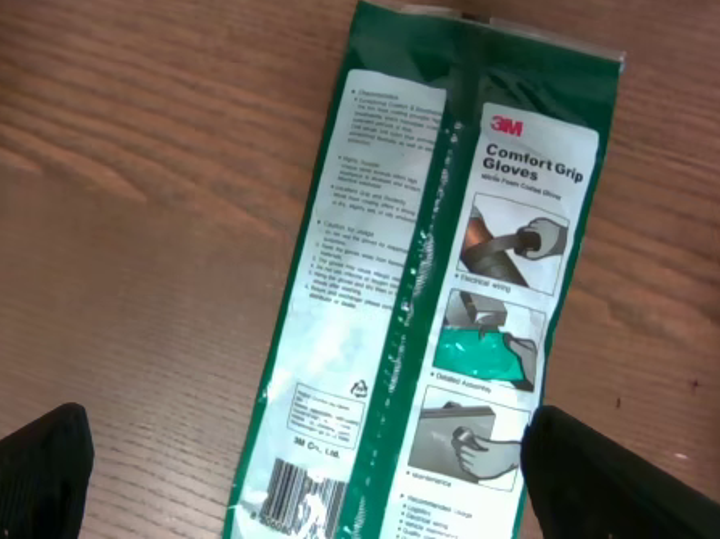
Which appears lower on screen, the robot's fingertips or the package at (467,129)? In the 2D image, the robot's fingertips appear lower than the package at (467,129).
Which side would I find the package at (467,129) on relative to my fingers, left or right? Right, as far as I can tell.
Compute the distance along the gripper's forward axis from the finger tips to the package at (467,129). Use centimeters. Estimated 18.4cm.
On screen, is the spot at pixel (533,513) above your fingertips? No.
